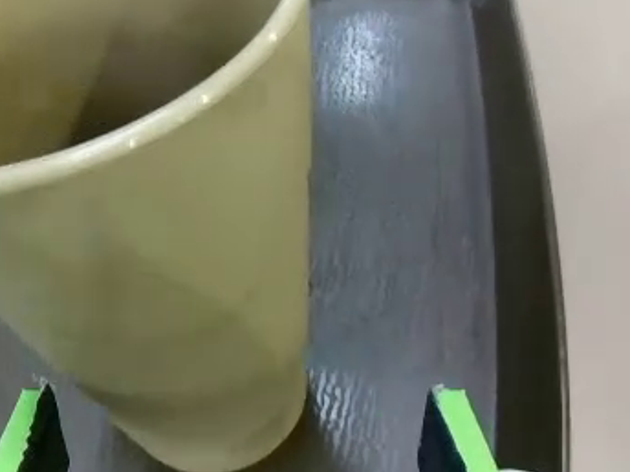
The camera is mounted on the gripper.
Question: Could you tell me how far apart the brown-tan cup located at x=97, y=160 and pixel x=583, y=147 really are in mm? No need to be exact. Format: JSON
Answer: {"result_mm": 259}

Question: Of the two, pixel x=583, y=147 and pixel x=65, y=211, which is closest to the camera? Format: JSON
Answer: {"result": "pixel x=65, y=211"}

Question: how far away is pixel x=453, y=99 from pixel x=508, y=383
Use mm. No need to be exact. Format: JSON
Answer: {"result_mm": 145}

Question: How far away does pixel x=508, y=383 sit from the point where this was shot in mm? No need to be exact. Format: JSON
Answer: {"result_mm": 218}

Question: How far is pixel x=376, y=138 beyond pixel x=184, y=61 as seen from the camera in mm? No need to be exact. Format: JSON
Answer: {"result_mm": 139}

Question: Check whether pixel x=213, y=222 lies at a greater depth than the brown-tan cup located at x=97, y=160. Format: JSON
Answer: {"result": true}

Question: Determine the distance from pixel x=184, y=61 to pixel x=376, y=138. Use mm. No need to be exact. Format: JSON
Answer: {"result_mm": 151}

